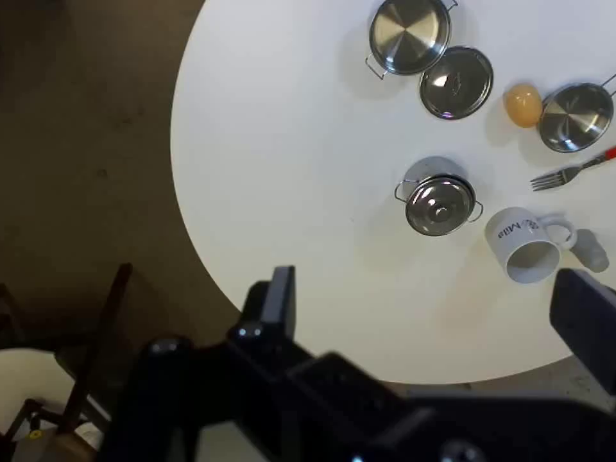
Q: So how far away from us is the surface at 63,427 in this picture? Answer in a sentence.
A: The distance from the camera to the surface at 63,427 is 1.282 metres.
Q: what depth is the surface at 221,74 at
Answer in a sentence.
A: In camera coordinates, the surface at 221,74 has a depth of 0.649 metres.
Q: The surface at 237,115 vs the surface at 518,410, which is nearer the lens? Answer in a sentence.
A: Comparing how far the surface at 237,115 and the surface at 518,410 are from the camera, the nearer is the surface at 518,410.
